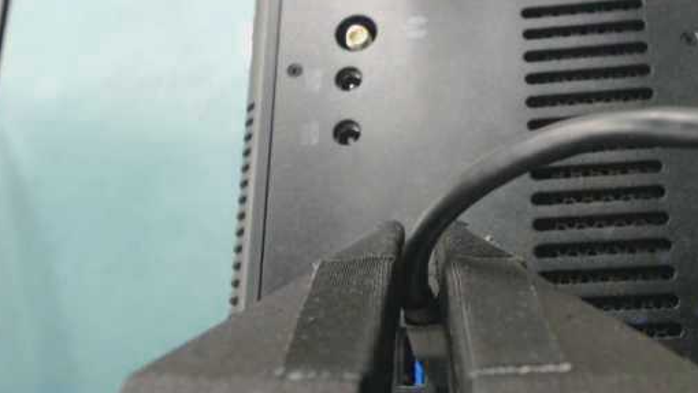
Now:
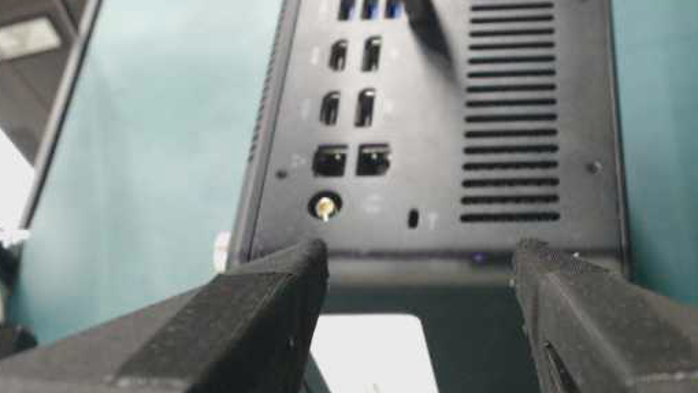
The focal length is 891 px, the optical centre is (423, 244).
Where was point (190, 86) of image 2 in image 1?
[125, 166]
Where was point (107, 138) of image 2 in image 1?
[24, 249]
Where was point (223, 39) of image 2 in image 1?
[161, 89]
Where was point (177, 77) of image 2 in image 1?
[106, 151]
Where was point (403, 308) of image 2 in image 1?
out of view
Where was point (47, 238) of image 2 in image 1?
out of view
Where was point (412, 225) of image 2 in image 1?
out of view
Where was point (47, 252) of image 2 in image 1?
out of view
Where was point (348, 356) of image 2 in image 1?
out of view
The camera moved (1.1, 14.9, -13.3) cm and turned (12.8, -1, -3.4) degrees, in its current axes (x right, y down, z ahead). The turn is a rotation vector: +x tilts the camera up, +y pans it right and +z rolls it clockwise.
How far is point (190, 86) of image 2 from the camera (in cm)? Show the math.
In image 1: (125, 166)
Lens distortion: small
With the camera's turn undone = (125, 166) rotated by (-12.8, 1, 3.4) degrees = (140, 349)
Shift in y = 349 − 86 = 263 px
Pixels from centre = 349 − 244 = 105 px
Depth = (focal length × move down − pixels from centre × move ahead) ÷ shift = (891 × 14.9 − 105 × (-13.3)) ÷ 263 = (13275.9 − (-1396.5)) ÷ 263 = 14672.4 ÷ 263 = 55.8 cm
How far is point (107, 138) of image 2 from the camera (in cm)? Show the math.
In image 1: (24, 249)
Lens distortion: small
With the camera's turn undone = (24, 249) rotated by (-12.8, 1, 3.4) degrees = (28, 427)
Shift in y = 427 − 138 = 289 px
Pixels from centre = 427 − 244 = 183 px
Depth = (focal length × move down − pixels from centre × move ahead) ÷ shift = (891 × 14.9 − 183 × (-13.3)) ÷ 289 = (13275.9 − (-2433.9)) ÷ 289 = 15709.8 ÷ 289 = 54.4 cm
